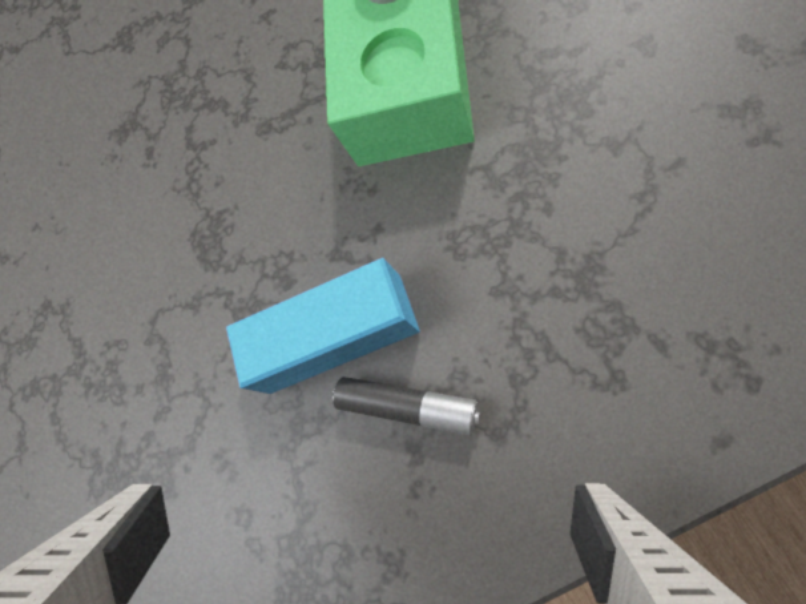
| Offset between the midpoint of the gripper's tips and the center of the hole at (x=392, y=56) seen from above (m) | 0.135 |
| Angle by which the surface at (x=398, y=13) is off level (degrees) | 0 |
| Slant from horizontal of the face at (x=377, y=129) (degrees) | 90 |
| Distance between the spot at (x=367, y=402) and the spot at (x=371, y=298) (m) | 0.031 |
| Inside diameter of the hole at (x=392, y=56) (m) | 0.022 |
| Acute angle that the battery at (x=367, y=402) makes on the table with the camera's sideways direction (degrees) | 12 |
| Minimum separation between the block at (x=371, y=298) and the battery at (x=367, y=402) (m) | 0.005 |
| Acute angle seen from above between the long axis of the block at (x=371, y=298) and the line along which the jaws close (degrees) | 19 |
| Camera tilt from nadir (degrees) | 23 |
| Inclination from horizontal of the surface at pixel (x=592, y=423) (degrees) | 0 |
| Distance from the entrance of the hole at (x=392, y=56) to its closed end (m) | 0.004 |
